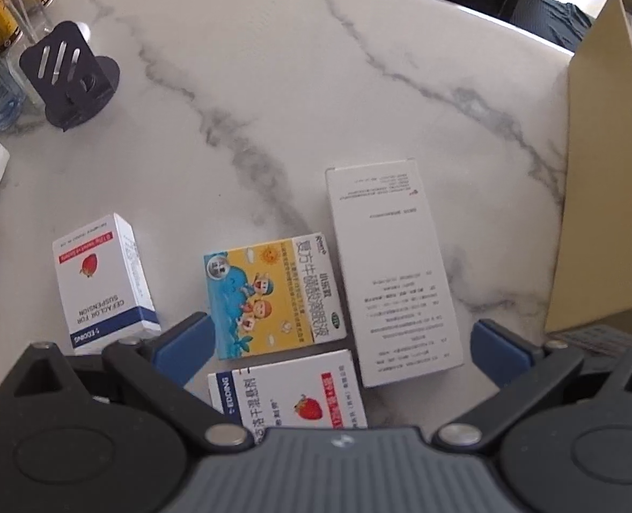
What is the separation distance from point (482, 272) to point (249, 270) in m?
0.164

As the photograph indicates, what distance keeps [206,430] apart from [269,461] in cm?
1.5

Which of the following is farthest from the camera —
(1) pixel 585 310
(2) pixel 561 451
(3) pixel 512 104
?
(3) pixel 512 104

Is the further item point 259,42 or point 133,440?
point 259,42

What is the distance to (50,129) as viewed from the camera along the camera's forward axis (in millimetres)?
309

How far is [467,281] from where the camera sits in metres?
0.270

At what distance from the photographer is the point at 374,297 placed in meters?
0.236

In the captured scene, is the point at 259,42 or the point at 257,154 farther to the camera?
the point at 259,42

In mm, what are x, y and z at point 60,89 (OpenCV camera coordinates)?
(-222, -136, 269)

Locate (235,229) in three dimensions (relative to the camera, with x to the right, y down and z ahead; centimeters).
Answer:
(-5.8, -1.9, 28.2)

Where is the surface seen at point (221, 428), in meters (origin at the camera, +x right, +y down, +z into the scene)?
(-0.018, 0.032, 0.067)

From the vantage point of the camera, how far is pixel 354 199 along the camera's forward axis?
253 millimetres

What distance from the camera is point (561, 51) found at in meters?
0.337

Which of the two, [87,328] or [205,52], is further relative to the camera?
[205,52]

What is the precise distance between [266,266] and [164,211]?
9.9 centimetres

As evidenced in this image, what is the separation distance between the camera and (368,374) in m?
0.225

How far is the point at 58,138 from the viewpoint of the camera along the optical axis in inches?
12.05

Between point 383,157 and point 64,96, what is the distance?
0.279 metres

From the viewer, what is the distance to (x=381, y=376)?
225 mm

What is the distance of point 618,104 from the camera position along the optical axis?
21.0cm

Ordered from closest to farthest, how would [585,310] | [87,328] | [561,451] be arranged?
[561,451] → [585,310] → [87,328]

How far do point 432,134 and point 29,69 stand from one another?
34.1cm

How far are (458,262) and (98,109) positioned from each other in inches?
13.15
